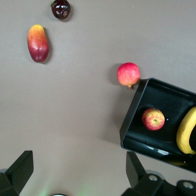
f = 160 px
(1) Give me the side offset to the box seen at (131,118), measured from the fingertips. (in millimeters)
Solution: 142 mm to the right
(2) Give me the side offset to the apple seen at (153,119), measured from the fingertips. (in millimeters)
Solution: 223 mm to the right
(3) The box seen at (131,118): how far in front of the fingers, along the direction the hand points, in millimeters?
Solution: 333 mm
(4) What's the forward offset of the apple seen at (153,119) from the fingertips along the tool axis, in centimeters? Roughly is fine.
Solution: 36 cm
